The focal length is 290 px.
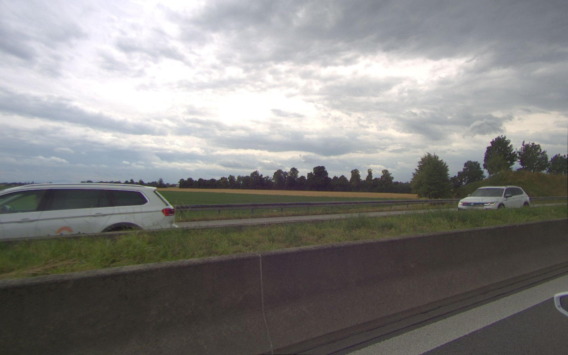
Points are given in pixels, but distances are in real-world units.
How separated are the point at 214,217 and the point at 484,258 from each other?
493 centimetres

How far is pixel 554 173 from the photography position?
65.4m

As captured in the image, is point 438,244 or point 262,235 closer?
point 262,235

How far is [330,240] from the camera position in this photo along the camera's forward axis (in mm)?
3489

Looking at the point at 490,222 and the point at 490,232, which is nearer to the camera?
the point at 490,232

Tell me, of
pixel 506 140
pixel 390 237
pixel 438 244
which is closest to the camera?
pixel 390 237

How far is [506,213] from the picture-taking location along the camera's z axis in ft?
21.9

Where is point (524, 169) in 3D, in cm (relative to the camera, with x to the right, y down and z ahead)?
(4628, -184, 5663)

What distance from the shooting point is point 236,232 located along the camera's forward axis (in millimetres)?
3844

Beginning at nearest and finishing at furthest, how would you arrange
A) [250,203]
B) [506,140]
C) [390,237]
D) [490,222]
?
[390,237] → [490,222] → [250,203] → [506,140]

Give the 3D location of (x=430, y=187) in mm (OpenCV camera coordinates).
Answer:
(21675, 1150, 43590)

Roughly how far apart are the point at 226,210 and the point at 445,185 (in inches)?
1715

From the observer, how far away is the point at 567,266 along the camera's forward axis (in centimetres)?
533

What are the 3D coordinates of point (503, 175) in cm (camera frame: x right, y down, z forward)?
(3777, -67, 5056)

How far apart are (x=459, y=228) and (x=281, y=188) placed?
163 inches

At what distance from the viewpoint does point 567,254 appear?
586 centimetres

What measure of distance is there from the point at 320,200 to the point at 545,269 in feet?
47.4

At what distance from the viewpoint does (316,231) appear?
3993 mm

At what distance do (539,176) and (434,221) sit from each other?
227ft

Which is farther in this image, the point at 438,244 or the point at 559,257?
the point at 559,257

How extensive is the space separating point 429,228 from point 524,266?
177 cm

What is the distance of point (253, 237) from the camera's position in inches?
145

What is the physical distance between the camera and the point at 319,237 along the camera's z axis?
376 centimetres
